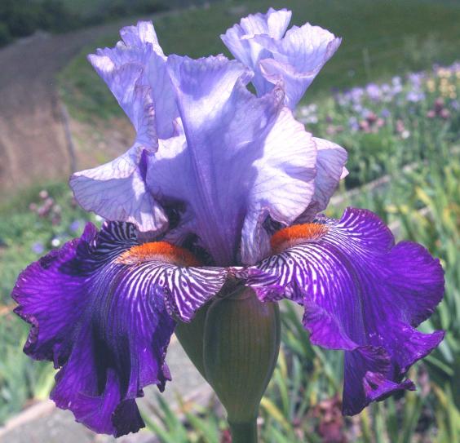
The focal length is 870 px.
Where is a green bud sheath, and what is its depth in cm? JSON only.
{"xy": [241, 356], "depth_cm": 27.9}
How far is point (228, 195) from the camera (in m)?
0.288
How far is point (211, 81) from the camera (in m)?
0.273
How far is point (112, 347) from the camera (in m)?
0.268
